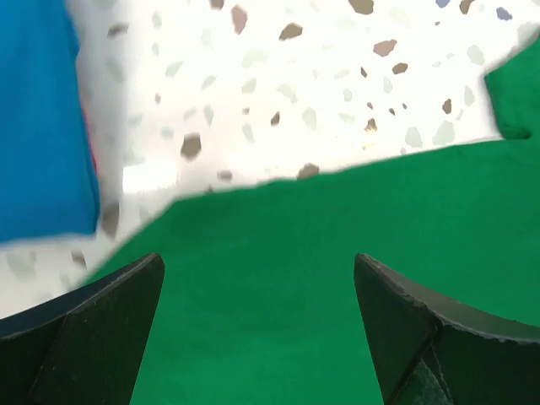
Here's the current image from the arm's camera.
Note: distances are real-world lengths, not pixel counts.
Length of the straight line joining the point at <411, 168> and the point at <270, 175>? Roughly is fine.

Approximately 0.12 m

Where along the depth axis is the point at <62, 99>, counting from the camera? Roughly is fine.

Approximately 0.18 m

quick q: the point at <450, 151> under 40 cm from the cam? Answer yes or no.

Yes

